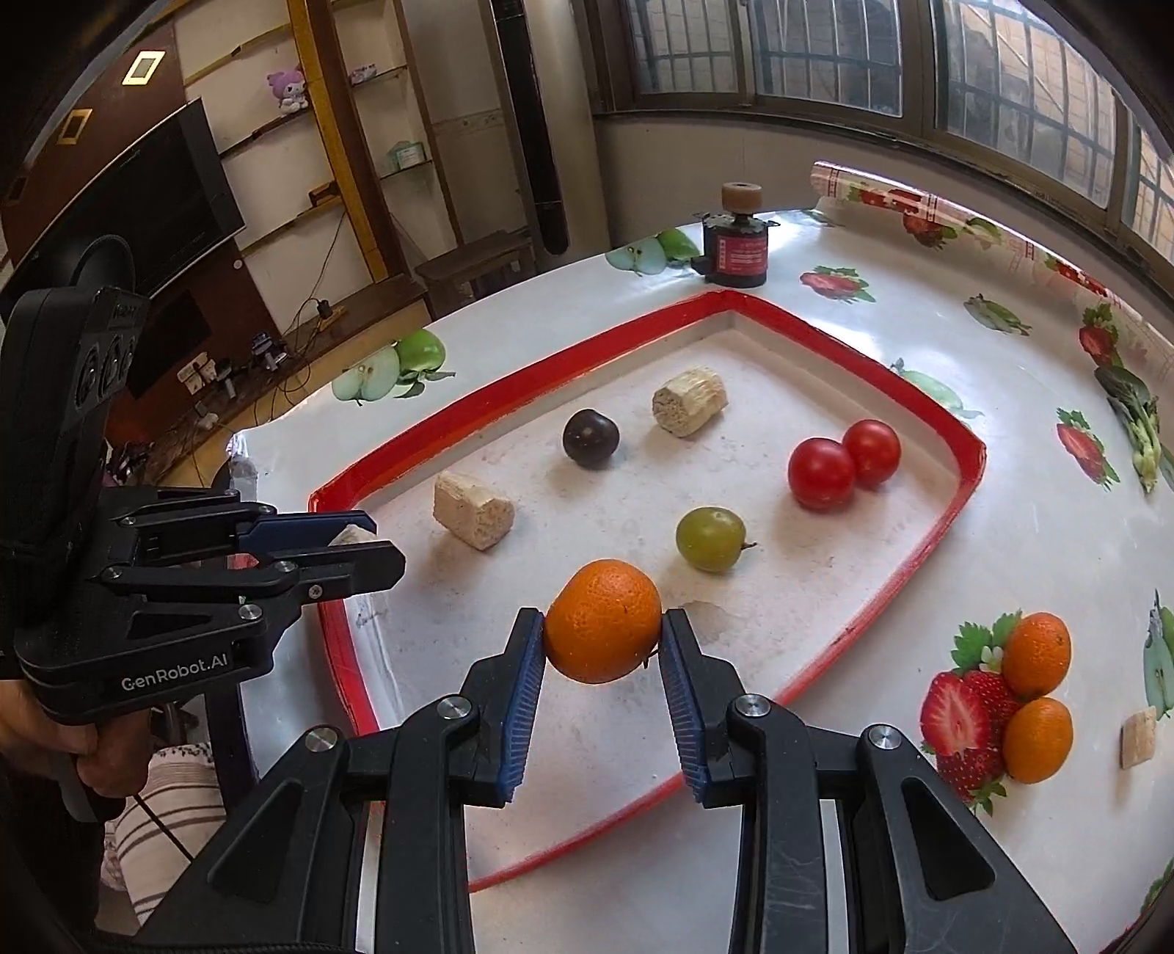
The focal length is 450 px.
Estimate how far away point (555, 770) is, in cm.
14.0
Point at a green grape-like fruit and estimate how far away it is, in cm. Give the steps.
Position in the image: (709, 539)
Edges: (684, 559), (740, 516)
Apparent span = sqrt((740 - 684)**2 + (559 - 516)**2) = 71 px
Actual span ~ 2.7 cm
Depth = focal length * actual span / apparent span = 450 * 2.7 / 71 = 17.1 cm
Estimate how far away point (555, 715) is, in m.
0.15
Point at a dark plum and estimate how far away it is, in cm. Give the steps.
Position in the image: (591, 438)
Edges: (565, 425), (613, 454)
Apparent span = sqrt((613 - 565)**2 + (454 - 425)**2) = 56 px
Actual span ~ 2.8 cm
Depth = focal length * actual span / apparent span = 450 * 2.8 / 56 = 22.5 cm
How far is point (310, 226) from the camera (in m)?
1.33
